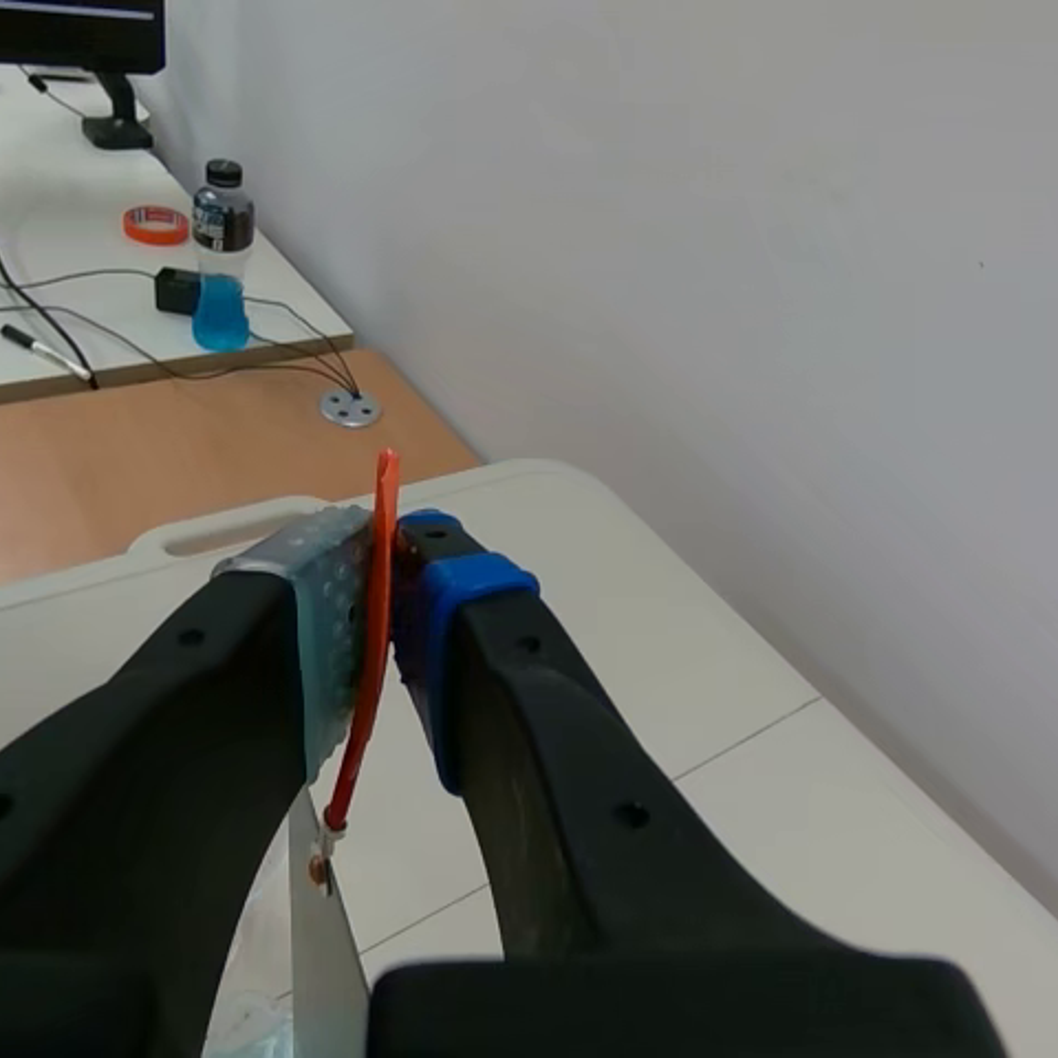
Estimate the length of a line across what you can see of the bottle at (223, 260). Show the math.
True size ≈ 22.8 cm
Opposite edges: (223, 159), (223, 351)
Size in pixels = 351 - 159 = 192 px
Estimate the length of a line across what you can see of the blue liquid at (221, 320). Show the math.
True size ≈ 9.1 cm
Opposite edges: (221, 276), (221, 351)
Size in pixels = 351 - 276 = 75 px
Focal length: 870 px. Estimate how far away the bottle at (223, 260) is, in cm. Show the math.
Depth = focal length · true size / size in pixels = 870 · 22.8 / 192 = 103.3 cm
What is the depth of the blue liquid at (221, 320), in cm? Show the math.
Depth = focal length · true size / size in pixels = 870 · 9.1 / 75 = 105.6 cm
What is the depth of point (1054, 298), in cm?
51.2
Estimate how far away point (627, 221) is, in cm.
76.2
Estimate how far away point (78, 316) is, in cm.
106.2
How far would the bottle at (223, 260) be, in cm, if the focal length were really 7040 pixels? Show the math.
Depth = focal length · true size / size in pixels = 7040 · 22.8 / 192 = 836.0 cm
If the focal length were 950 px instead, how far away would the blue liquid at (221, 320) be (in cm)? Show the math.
Depth = focal length · true size / size in pixels = 950 · 9.1 / 75 = 115.3 cm
